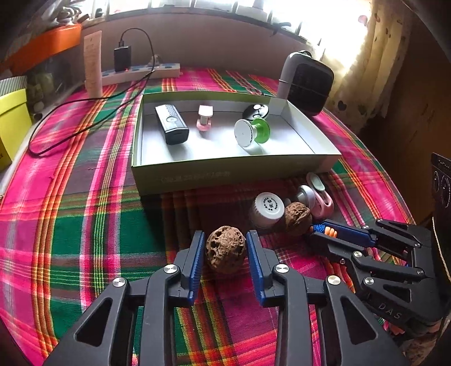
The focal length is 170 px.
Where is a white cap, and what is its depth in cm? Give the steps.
Pixel: (266, 209)
Edges: (252, 202), (279, 220)
Apparent size = √((279 - 252)² + (220 - 202)²) = 32 px
True size ≈ 2.5 cm
Distance from the camera = focal length · true size / apparent size = 170 · 2.5 / 32 = 13.3 cm
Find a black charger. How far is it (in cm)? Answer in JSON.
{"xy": [122, 58], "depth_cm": 27.2}
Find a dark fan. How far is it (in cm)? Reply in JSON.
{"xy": [307, 84], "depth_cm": 26.9}
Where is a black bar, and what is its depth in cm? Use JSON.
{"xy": [172, 124], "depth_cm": 17.2}
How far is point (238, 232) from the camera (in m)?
0.112
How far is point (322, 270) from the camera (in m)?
0.127
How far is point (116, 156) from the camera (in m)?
0.160
